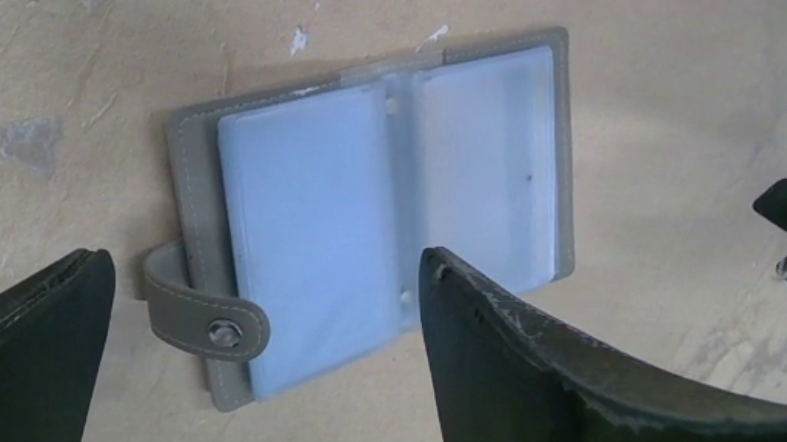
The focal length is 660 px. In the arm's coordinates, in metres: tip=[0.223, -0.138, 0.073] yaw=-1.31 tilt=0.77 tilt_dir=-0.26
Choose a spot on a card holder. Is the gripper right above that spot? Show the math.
Card holder: pixel (399, 156)
Spot straight below the gripper: (190, 203)
Gap right in the image ~ 0.071 m
Gap up in the image ~ 0.009 m
Image right, in the arm's axes = (cos(yaw), sin(yaw)) = (cos(-1.31), sin(-1.31)) = (0.258, -0.966)
Image up, in the arm's axes = (-sin(yaw), cos(yaw)) = (0.966, 0.258)
Move = gap right * image right + gap up * image up = 0.071 * (0.258, -0.966) + 0.009 * (0.966, 0.258) = (0.027, -0.066) m
New position = tip + move = (0.223, -0.138) + (0.027, -0.066) = (0.250, -0.204) m
Length of the move = sqrt(0.027**2 + (-0.066)**2) = 0.071 m
Lined up (within 0.02 m)? 0.071 >= 0.02, so no
